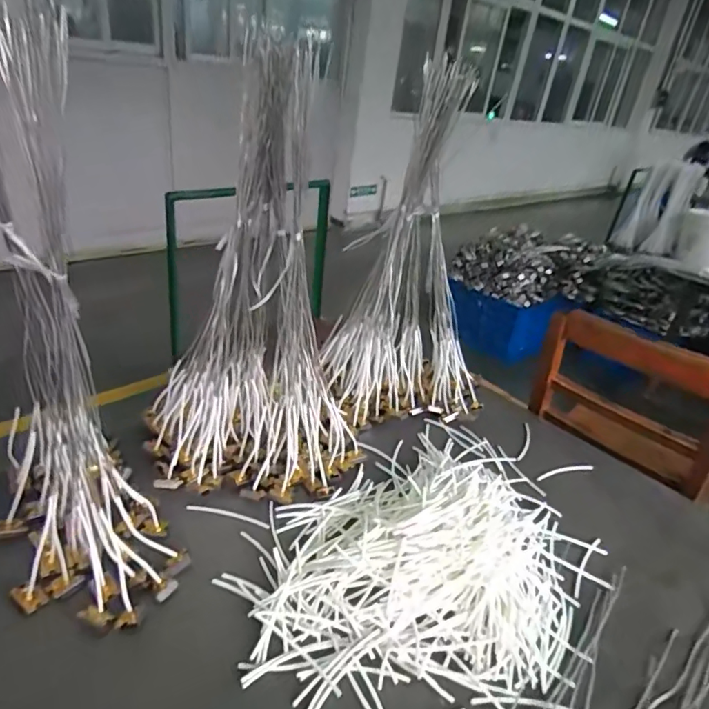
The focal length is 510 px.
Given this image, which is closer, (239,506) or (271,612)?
(271,612)

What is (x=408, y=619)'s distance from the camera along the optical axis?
61.2 cm

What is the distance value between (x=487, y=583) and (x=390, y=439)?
328 mm

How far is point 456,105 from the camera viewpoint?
77.1 centimetres

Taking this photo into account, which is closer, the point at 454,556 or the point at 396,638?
the point at 396,638

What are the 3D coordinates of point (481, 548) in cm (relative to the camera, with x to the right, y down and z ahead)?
(17.1, 26.2, 68.9)

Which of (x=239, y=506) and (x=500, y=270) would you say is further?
(x=500, y=270)

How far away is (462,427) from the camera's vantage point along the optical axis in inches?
38.52

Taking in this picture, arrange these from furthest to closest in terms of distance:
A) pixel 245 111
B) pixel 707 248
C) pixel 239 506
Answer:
pixel 707 248
pixel 239 506
pixel 245 111

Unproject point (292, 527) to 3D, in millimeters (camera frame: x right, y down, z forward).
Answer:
(-89, 248, 733)

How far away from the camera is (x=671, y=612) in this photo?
2.235ft

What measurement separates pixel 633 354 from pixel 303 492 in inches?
25.07

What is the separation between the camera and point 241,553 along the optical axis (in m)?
0.687

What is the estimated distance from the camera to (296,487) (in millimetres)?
785

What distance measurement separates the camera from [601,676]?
1.943 feet

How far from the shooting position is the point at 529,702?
560 mm

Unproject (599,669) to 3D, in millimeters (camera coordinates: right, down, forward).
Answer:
(288, 370, 599)

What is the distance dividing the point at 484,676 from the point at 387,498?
0.273 m

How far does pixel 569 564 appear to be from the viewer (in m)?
0.724

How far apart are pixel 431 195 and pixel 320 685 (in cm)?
72.3

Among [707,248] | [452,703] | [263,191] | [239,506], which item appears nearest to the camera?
[452,703]

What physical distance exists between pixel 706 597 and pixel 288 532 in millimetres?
585

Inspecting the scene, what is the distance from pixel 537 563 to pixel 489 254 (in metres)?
2.218
